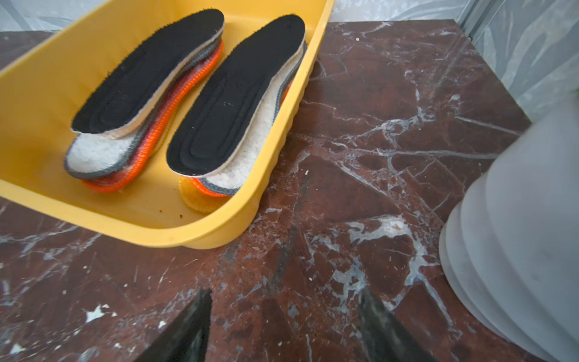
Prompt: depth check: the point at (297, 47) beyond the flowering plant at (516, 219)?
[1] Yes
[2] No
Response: [1]

